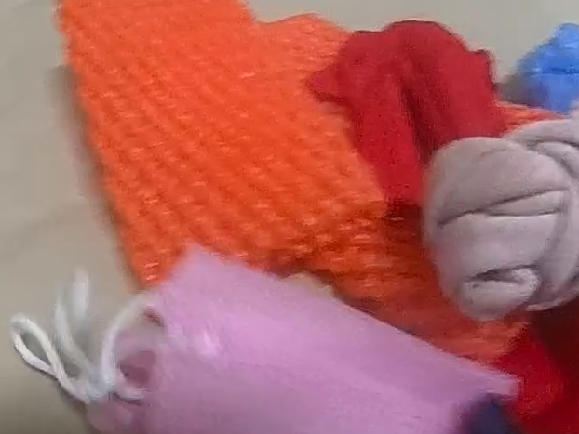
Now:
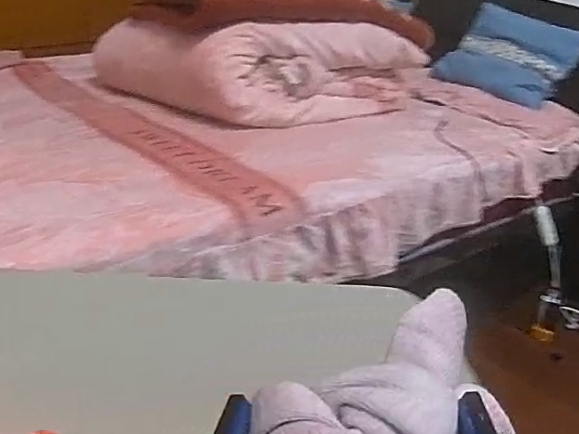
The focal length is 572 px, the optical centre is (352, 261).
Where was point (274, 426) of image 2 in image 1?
moved
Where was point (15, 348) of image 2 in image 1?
out of view
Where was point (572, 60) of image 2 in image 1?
out of view
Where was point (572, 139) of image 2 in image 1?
out of view
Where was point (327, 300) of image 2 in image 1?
out of view
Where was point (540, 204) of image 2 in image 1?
out of view
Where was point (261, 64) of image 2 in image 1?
out of view
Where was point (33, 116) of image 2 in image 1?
out of view
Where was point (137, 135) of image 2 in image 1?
out of view
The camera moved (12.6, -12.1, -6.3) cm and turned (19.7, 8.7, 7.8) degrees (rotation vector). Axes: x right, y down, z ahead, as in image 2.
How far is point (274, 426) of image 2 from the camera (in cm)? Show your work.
Same point in image 1: it moved, so can't triangulate
Depth: about 11.2 cm
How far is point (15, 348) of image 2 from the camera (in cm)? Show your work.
Same point in image 1: out of view, so can't triangulate
Depth: about 38.6 cm
